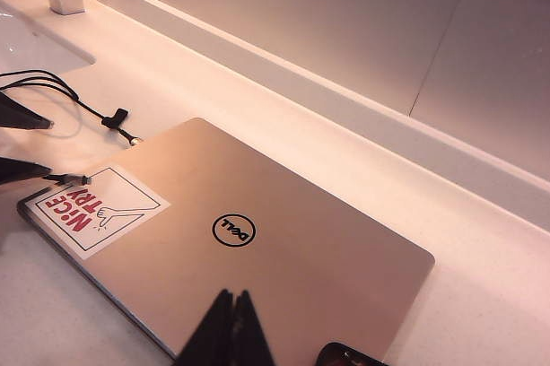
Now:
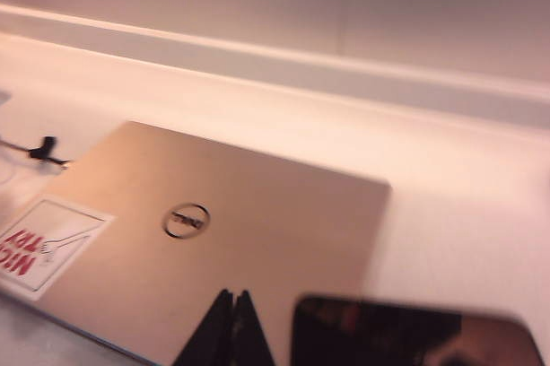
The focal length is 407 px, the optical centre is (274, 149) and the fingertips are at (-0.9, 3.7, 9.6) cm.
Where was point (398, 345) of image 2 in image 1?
out of view
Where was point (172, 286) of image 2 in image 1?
[208, 288]
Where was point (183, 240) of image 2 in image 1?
[227, 247]
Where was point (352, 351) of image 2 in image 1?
out of view
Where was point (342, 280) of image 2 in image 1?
[370, 342]
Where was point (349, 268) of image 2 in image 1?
[378, 332]
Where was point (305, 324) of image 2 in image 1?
out of view
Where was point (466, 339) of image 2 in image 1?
out of view
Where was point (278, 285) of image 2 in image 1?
[306, 324]
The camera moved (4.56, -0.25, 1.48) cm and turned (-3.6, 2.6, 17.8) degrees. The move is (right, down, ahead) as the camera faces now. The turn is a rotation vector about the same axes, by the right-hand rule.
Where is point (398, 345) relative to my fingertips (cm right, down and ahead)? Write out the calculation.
Same point in image 1: out of view, so can't triangulate
Depth by eye: about 27.9 cm
Right of the camera = (x - centre x) * depth / focal length = (398 - 274) * 27.9 / 407 = 8.5 cm
Down from the camera = (y - centre y) * depth / focal length = (345 - 149) * 27.9 / 407 = 13.4 cm
From the fingertips = (right, down, depth) - fingertips = (8.5, 13.4, 27.9) - (-0.9, 3.7, 9.6) = (9.4, 9.7, 18.3) cm
Between the fingers? no
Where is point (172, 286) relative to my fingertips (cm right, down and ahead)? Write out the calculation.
Same point in image 1: (208, 288)
Lens distortion: small
Without the rotation = (208, 288) rotated by (3.6, -2.6, -17.8) degrees = (232, 277)
Shift in x = 232 - 172 = 60 px
Pixels from centre = 232 - 274 = -42 px
Depth = (focal length * move right - pixels from centre * move ahead) / shift = (407 * 4.56 - (-42) * 1.48) / 60 = (1855.92 - (-62.16)) / 60 = 1918.08 / 60 = 32.0 cm
Right of the camera = (x - centre x) * depth / focal length = (172 - 274) * 32.0 / 407 = -8.0 cm
Down from the camera = (y - centre y) * depth / focal length = (286 - 149) * 32.0 / 407 = 10.8 cm
From the fingertips = (right, down, depth) - fingertips = (-8.0, 10.8, 32.0) - (-0.9, 3.7, 9.6) = (-7.1, 7.1, 22.4) cm
Between the fingers? no
